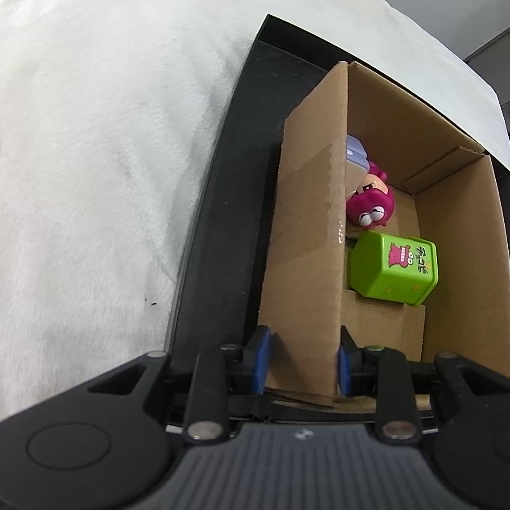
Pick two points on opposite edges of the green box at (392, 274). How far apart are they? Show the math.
True size ≈ 4.5 cm
Edge pixels: (388, 300), (399, 237)
Size in the image = √((399 - 388)² + (300 - 237)²) = 64 px
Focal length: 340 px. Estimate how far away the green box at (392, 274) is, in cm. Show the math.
Distance from the camera = focal length · true size / size in the image = 340 · 4.5 / 64 = 23.9 cm
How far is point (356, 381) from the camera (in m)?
0.103
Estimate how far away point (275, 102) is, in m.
0.274
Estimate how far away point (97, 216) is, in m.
0.177
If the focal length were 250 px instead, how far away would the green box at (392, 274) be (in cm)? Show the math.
Distance from the camera = focal length · true size / size in the image = 250 · 4.5 / 64 = 17.6 cm
